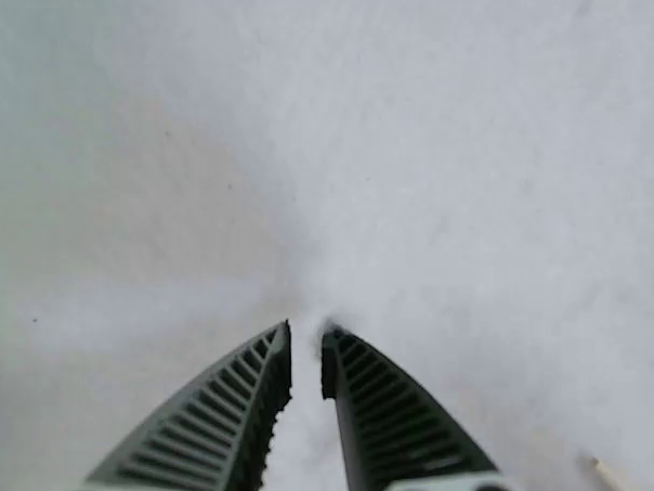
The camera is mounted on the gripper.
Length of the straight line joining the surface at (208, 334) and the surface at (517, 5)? about 12.4 cm
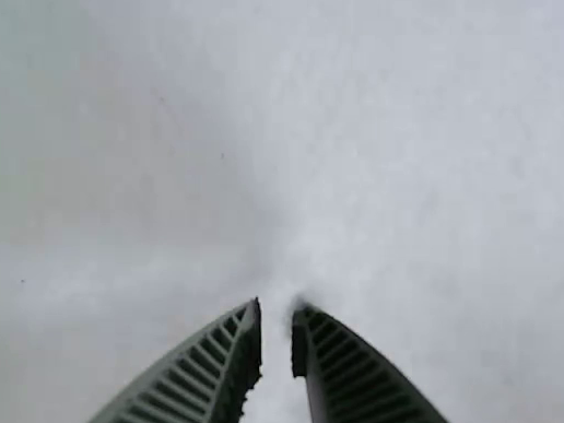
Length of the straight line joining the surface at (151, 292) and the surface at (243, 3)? about 8.8 cm
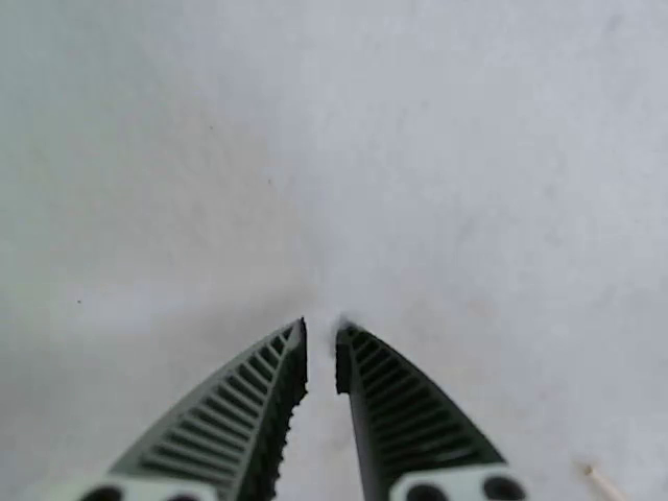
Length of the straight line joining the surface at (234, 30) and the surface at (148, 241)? about 6.8 cm
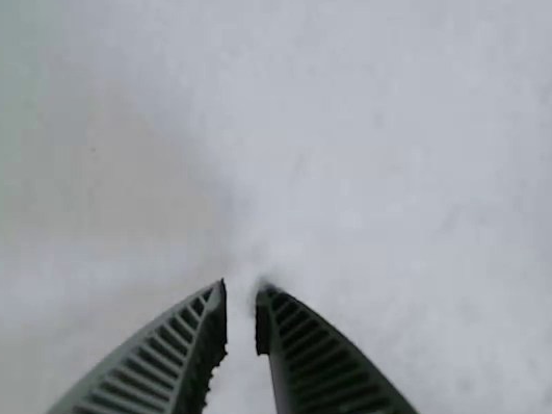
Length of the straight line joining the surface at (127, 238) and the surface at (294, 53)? about 7.7 cm
